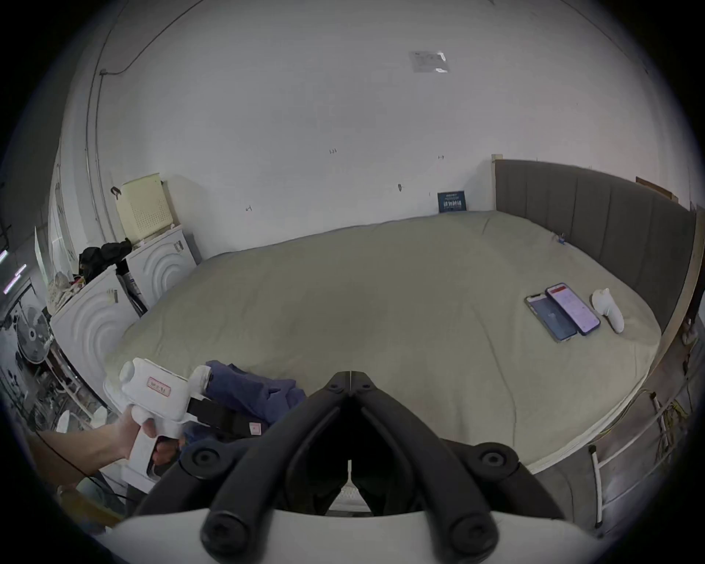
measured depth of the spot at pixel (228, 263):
43 inches
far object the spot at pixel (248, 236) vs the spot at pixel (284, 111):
the spot at pixel (248, 236)
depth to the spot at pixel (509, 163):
30 inches
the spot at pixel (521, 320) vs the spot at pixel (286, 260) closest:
the spot at pixel (521, 320)
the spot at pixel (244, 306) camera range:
24 inches
